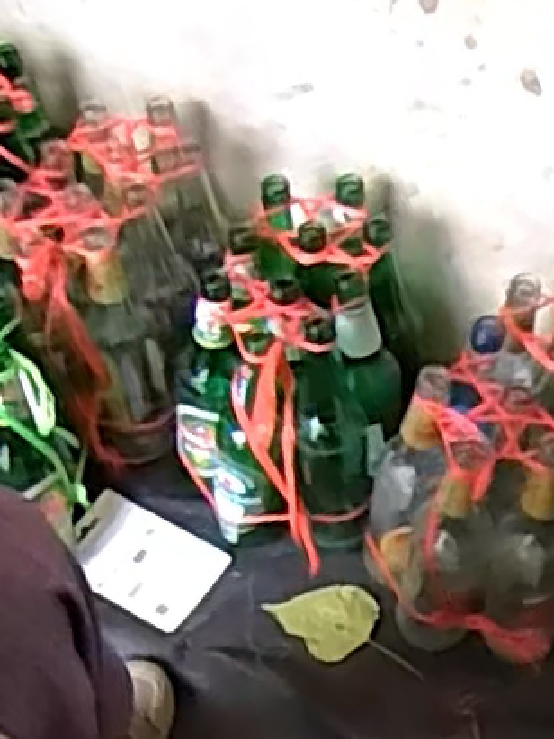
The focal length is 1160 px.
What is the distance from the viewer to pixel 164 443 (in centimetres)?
117.6

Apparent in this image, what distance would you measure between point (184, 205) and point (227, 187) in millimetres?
87

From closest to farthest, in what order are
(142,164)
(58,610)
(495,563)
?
(58,610) → (495,563) → (142,164)

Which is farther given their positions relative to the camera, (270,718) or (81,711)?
(270,718)

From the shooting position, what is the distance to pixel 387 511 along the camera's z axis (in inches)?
42.29

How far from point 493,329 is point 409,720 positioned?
349mm

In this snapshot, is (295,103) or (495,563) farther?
(295,103)

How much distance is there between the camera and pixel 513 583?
39.43 inches

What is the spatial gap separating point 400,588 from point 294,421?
185 mm

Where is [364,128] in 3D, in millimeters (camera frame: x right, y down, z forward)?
(81, -218, 1110)

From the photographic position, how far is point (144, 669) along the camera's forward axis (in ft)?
3.33

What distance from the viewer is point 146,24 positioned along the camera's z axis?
3.858 feet

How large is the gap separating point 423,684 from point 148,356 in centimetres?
42.0

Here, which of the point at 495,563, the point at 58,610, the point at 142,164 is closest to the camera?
the point at 58,610

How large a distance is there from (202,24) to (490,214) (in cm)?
32.8

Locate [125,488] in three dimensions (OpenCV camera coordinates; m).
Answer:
(-0.153, 0.120, 1.169)

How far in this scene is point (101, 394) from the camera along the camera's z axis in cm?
113.1

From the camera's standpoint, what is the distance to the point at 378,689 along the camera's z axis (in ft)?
3.35

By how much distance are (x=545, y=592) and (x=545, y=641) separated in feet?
0.21

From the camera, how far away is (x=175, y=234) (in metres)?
1.20

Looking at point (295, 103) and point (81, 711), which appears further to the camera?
point (295, 103)

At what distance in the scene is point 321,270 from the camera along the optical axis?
3.540 ft

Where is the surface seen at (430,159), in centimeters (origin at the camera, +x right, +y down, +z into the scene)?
(14.0, -18.8, 109.2)
